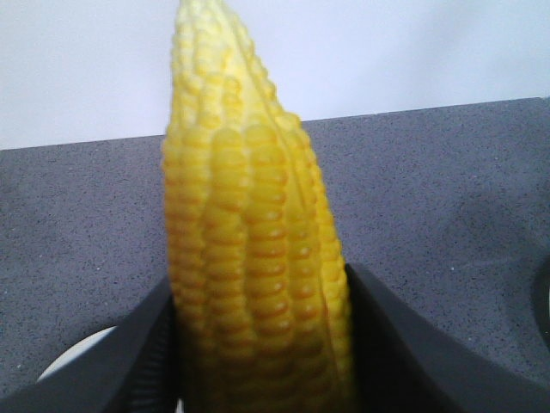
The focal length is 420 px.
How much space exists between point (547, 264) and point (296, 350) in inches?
20.34

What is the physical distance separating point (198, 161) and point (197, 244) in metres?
0.018

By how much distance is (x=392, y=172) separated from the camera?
0.576 meters

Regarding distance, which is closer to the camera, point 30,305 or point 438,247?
point 30,305

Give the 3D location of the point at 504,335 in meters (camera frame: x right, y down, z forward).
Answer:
(0.248, 0.150, 0.440)

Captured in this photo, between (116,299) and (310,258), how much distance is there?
42.0cm

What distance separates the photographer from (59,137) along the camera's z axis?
0.595 meters

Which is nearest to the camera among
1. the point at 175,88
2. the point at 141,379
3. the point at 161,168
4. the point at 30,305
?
the point at 141,379

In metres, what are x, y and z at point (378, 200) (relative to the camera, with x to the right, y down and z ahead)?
(0.147, 0.014, 0.548)

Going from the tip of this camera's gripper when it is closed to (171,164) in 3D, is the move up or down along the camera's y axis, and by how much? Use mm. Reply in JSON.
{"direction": "up", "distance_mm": 36}

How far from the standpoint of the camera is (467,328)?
0.445m

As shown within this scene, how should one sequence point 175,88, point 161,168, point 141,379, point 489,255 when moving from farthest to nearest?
point 161,168, point 489,255, point 175,88, point 141,379

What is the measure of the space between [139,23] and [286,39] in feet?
0.572

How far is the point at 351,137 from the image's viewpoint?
618 millimetres

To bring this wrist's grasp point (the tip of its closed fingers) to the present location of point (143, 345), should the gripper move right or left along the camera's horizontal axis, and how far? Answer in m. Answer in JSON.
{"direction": "left", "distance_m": 0.023}

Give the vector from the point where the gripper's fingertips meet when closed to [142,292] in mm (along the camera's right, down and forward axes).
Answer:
(-135, 83, 347)

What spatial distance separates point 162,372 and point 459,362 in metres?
0.049

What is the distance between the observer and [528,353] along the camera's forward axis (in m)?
0.429

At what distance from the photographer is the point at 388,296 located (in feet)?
0.317

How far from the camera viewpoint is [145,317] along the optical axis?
3.57 inches

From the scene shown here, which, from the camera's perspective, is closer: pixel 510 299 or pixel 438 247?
pixel 510 299

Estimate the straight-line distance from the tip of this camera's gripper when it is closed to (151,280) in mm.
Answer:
384

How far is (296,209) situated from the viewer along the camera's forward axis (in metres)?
0.093

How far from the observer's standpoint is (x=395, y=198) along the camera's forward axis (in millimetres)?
550

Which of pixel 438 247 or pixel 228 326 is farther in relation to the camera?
pixel 438 247

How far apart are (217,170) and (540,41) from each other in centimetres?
66.5

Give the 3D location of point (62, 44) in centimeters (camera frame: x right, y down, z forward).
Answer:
(-23.2, -16.6, 48.7)
